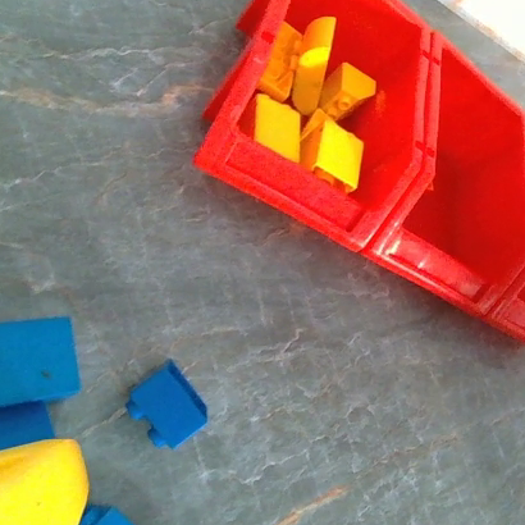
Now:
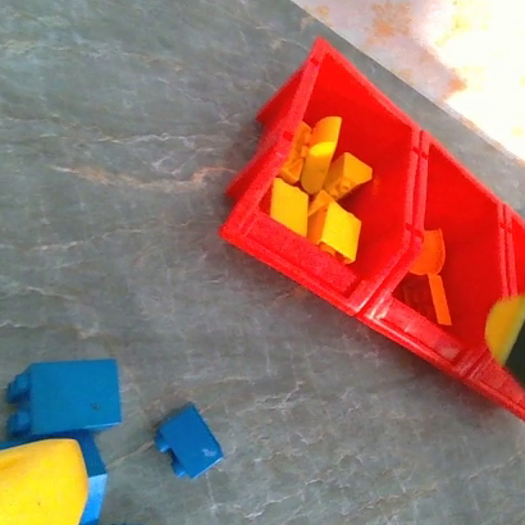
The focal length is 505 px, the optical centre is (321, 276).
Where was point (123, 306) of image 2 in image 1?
[84, 253]
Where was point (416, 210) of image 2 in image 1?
[428, 126]
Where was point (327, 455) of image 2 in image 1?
[333, 408]
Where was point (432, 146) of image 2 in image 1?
[445, 50]
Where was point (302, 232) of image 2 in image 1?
[294, 157]
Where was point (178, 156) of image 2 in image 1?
[143, 74]
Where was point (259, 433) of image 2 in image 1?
[254, 389]
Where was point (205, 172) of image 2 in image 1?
[177, 92]
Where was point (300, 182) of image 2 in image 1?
[291, 99]
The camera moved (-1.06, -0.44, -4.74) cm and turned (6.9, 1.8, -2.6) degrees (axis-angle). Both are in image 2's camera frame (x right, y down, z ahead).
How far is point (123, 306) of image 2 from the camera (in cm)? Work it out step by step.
Same point in image 1: (84, 253)
Lens distortion: small
Corrected for the turn = (84, 253) rotated by (-6.9, -1.8, 2.6) degrees = (64, 303)
Disparity in x = 64 - 123 = -59 px
Pixels from centre = 64 - 321 = -257 px
Depth = (focal length * move right - pixels from centre * move ahead) / disparity = (505 * (-1.06) - (-257) * (-4.74)) / (-59) = (-535.3 - 1218.18) / (-59) = -1753.48 / (-59) = 29.7 cm
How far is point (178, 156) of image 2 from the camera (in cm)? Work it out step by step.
Same point in image 1: (143, 74)
Lens distortion: small
Corrected for the turn = (143, 74) rotated by (-6.9, -1.8, 2.6) degrees = (140, 132)
Disparity in x = 140 - 178 = -38 px
Pixels from centre = 140 - 321 = -181 px
Depth = (focal length * move right - pixels from centre * move ahead) / disparity = (505 * (-1.06) - (-181) * (-4.74)) / (-38) = (-535.3 - 857.94) / (-38) = -1393.24 / (-38) = 36.7 cm
